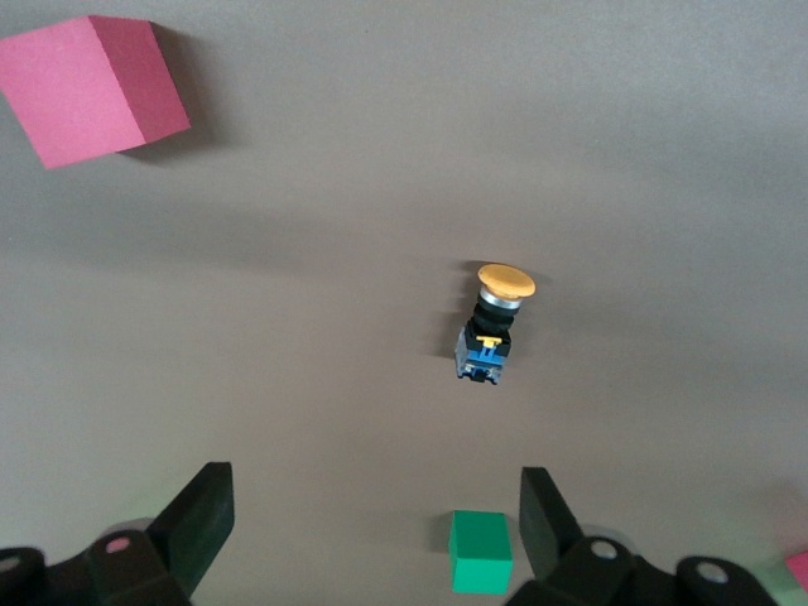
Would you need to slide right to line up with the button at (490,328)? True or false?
True
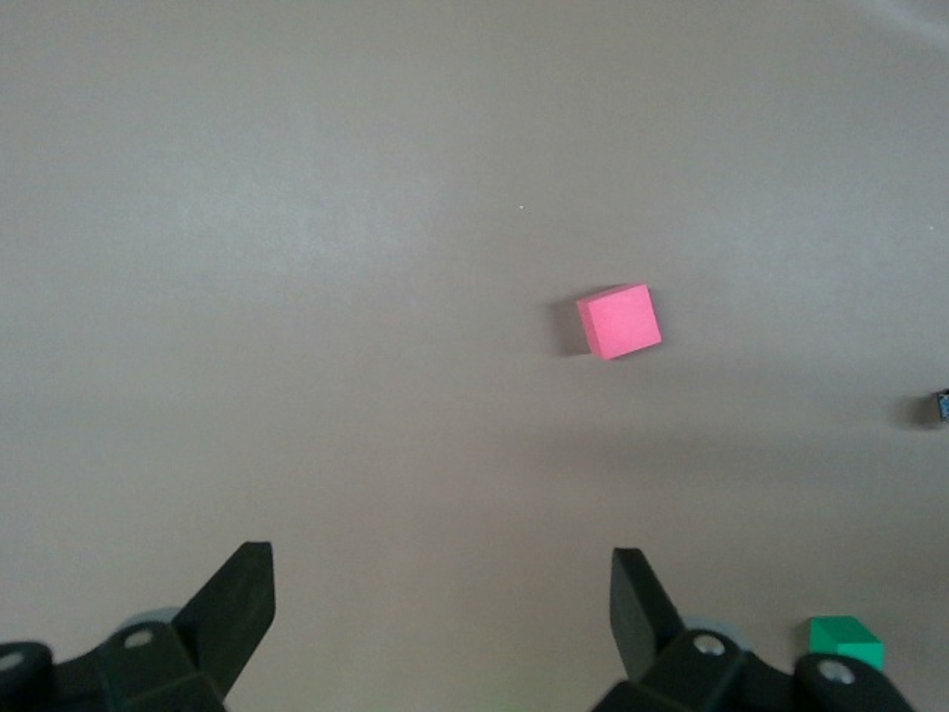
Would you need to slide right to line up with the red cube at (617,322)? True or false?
True
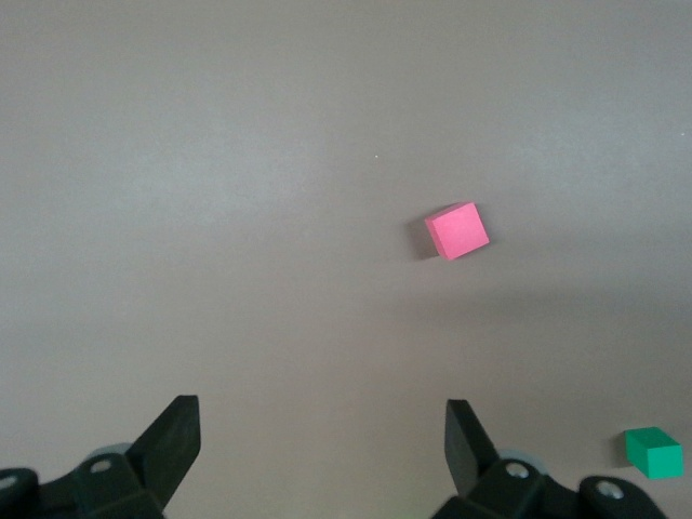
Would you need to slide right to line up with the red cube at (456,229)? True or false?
True
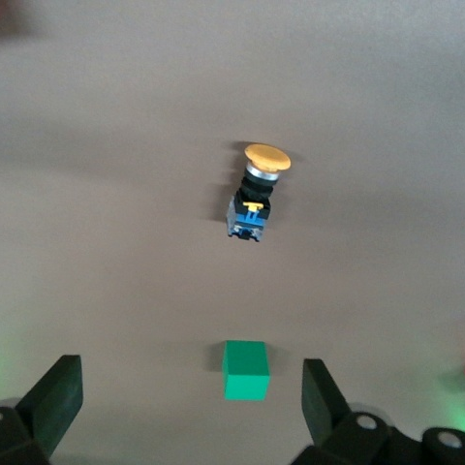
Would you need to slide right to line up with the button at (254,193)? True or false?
True
